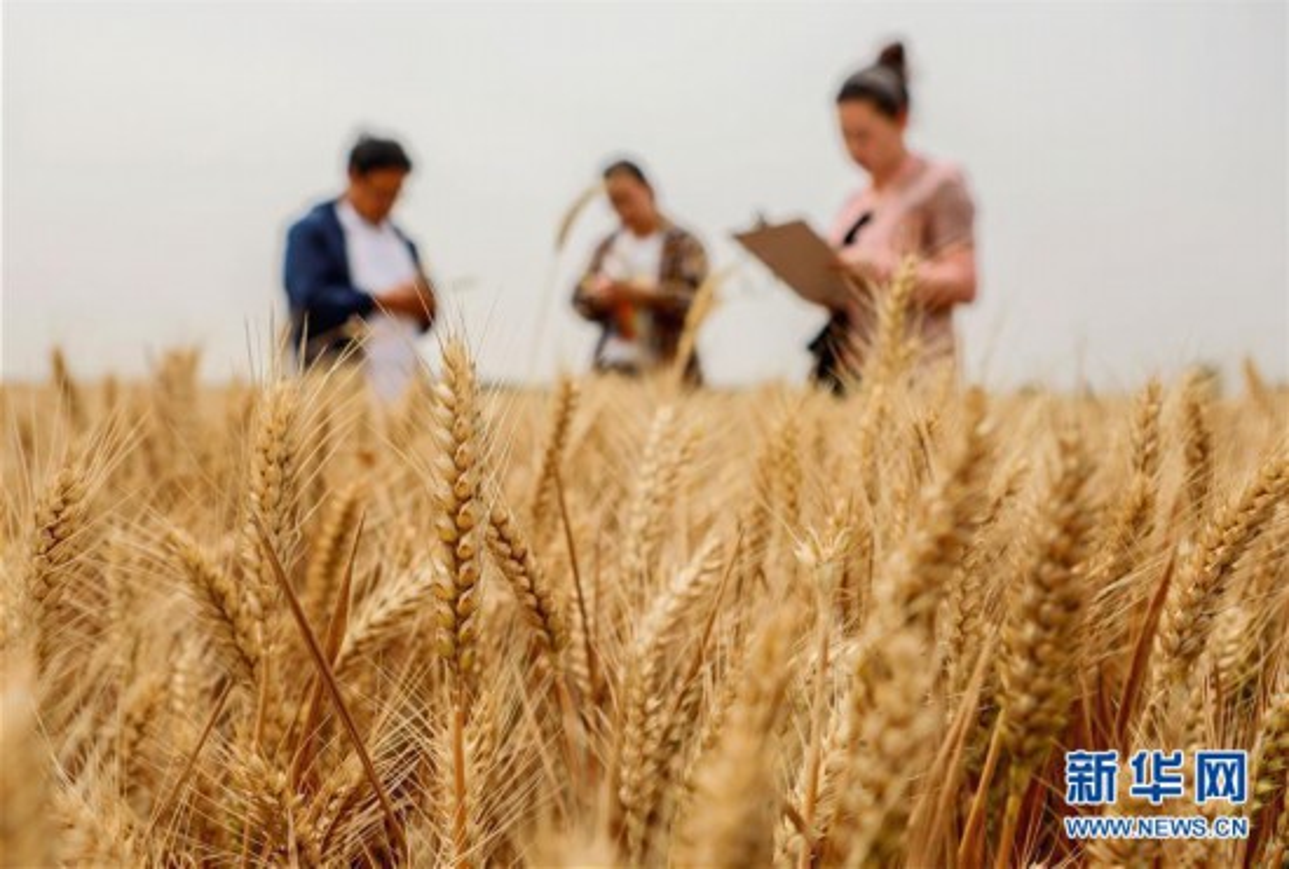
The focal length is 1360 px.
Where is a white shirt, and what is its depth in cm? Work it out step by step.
Position in the image: (373, 279)
Endpoints: (348, 200), (397, 397)
Size in pixels = sqrt((397 - 348)**2 + (397 - 200)**2) = 203 px
Physical size ~ 55.0 cm
Distance from the camera = focal length * physical size / size in pixels = 1360 * 55.0 / 203 = 368.5 cm
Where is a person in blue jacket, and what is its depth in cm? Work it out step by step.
Position in the image: (359, 275)
Endpoints: (362, 139), (383, 397)
Size in pixels = sqrt((383 - 362)**2 + (397 - 139)**2) = 259 px
Physical size ~ 68.6 cm
Distance from the camera = focal length * physical size / size in pixels = 1360 * 68.6 / 259 = 360.2 cm
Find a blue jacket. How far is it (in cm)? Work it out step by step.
Position in the image: (322, 279)
Endpoints: (322, 352), (324, 202)
Size in pixels = sqrt((324 - 322)**2 + (352 - 202)**2) = 150 px
Physical size ~ 39.5 cm
Distance from the camera = focal length * physical size / size in pixels = 1360 * 39.5 / 150 = 358.1 cm
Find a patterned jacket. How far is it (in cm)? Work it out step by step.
Position in the image: (671, 291)
Endpoints: (596, 345), (706, 256)
Size in pixels = sqrt((706 - 596)**2 + (345 - 256)**2) = 141 px
Physical size ~ 43.1 cm
Distance from the camera = focal length * physical size / size in pixels = 1360 * 43.1 / 141 = 415.7 cm
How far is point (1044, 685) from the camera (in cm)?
145.8
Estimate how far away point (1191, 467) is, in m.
1.890
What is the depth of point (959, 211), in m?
2.857
